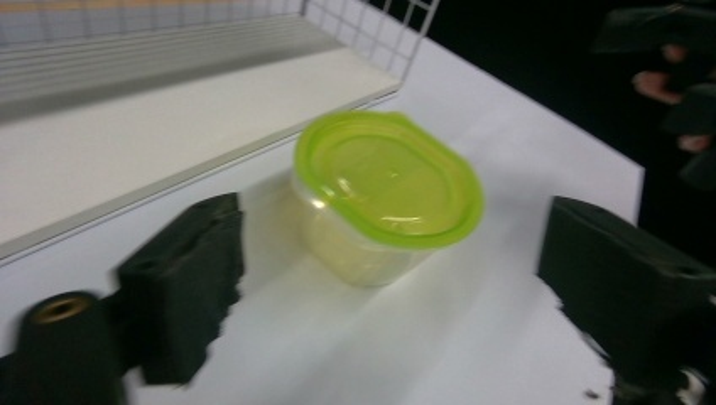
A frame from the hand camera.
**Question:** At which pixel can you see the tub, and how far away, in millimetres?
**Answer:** <389, 191>, 191 millimeters

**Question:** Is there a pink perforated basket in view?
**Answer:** No.

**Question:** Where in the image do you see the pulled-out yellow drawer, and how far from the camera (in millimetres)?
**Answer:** Not in this picture.

